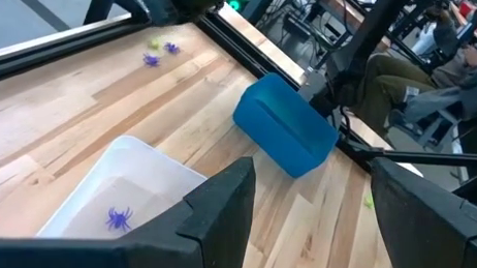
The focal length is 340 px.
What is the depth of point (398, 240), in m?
0.086
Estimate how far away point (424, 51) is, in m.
1.820
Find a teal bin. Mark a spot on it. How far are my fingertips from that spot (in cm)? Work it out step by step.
Where the fingertips would meet: pixel (317, 175), depth ≈ 11.0 cm
Teal bin: pixel (289, 138), depth ≈ 56.7 cm
Ahead = object depth − fingertip depth = 56.7 − 11.0 = 45.7 cm
Right of the fingertips ≈ -0.4 cm
Down from the fingertips ≈ 1.7 cm
Straight-line distance = √(ahead² + right² + down²) = √(45.7² + (-0.4)² + 1.7²) = 45.7 cm
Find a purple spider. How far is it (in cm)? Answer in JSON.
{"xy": [117, 222], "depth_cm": 37.7}
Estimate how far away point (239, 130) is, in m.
0.601
